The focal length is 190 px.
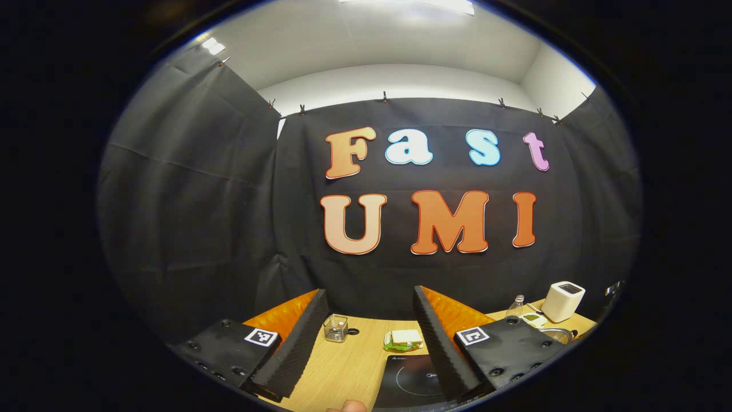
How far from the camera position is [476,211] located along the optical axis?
2.316 ft

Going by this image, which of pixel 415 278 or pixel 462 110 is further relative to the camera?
pixel 462 110

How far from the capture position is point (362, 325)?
2.076 ft

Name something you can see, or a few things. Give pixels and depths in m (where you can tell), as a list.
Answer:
- cooktop [409,377]
- sandwich [405,339]: 0.464 m
- small wire basket [335,328]

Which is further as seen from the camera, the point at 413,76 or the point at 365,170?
the point at 413,76

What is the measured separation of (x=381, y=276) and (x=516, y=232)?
0.691 metres

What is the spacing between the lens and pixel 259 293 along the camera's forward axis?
658mm

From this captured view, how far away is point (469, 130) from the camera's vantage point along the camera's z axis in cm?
78.9

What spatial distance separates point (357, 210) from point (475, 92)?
1.942 m

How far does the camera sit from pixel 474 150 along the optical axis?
0.762 m

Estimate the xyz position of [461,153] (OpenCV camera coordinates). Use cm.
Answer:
(46.8, -30.9, 77.8)

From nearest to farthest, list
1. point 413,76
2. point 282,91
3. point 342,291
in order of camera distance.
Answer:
1. point 342,291
2. point 413,76
3. point 282,91

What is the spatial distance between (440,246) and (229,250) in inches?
34.51

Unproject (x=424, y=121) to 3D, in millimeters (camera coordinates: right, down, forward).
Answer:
(325, -554, 872)

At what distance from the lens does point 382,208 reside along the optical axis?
822mm

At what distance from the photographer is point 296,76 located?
2.082 metres

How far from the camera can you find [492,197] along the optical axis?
0.699 metres

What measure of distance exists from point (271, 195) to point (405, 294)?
882mm
